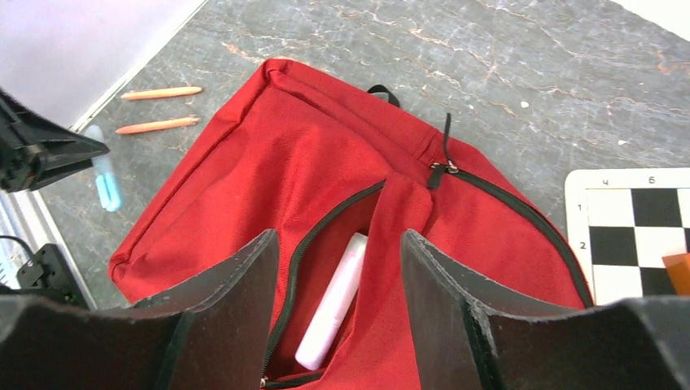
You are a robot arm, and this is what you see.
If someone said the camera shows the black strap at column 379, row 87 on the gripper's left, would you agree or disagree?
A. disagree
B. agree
A
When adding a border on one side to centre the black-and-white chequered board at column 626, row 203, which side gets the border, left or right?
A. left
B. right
B
